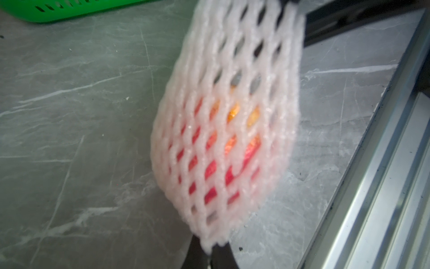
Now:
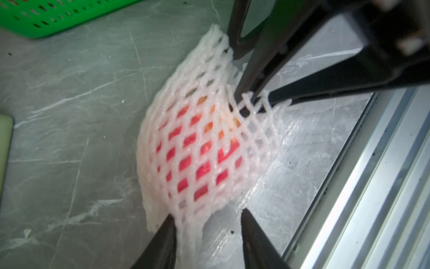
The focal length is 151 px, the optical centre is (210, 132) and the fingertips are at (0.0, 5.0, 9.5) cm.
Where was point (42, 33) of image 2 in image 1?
[44, 18]
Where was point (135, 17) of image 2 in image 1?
[147, 15]
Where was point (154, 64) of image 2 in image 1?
[164, 63]
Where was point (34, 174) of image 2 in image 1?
[12, 173]
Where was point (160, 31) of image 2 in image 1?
[172, 31]
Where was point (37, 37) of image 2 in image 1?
[37, 22]
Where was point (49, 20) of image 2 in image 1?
[55, 4]
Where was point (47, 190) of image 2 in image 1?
[27, 193]
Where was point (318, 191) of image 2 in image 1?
[328, 206]
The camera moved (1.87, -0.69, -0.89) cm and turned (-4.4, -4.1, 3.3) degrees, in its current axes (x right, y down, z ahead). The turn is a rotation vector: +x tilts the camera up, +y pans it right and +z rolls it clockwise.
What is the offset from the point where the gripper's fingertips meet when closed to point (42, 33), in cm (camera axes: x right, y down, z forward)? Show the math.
In image 1: (44, 18)
Lens distortion: small
Without the rotation = (44, 18) rotated by (4.4, 4.1, -3.3) degrees = (51, 18)
Parallax in y = 18 - 33 = -15 px
Pixels from centre = 18 - 132 = -114 px
Depth = (focal length · move down - pixels from centre · move ahead) / parallax = (151 · (-0.69) - (-114) · (-0.89)) / (-15) = (-104.19 - 101.46) / (-15) = -205.65 / (-15) = 13.7 cm
Right of the camera ≈ -15.3 cm
Down from the camera ≈ -8.5 cm
From the fingertips = (right, down, depth) - fingertips = (-15.3, -8.5, 13.7) - (0.0, 5.0, 9.5) = (-15.3, -13.5, 4.2) cm
Between the fingers? no
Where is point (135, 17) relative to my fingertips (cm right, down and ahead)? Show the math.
In image 1: (147, 15)
Lens distortion: small
Without the rotation = (147, 15) rotated by (4.4, 4.1, -3.3) degrees = (149, 3)
Parallax in x = 149 - 135 = 14 px
Pixels from centre = 149 - 210 = -61 px
Depth = (focal length · move right - pixels from centre · move ahead) / parallax = (151 · 1.87 - (-61) · (-0.89)) / 14 = (282.37 - 54.29) / 14 = 228.08 / 14 = 16.3 cm
Right of the camera ≈ -8.1 cm
Down from the camera ≈ -11.6 cm
From the fingertips = (right, down, depth) - fingertips = (-8.1, -11.6, 16.3) - (0.0, 5.0, 9.5) = (-8.1, -16.6, 6.8) cm
Between the fingers? no
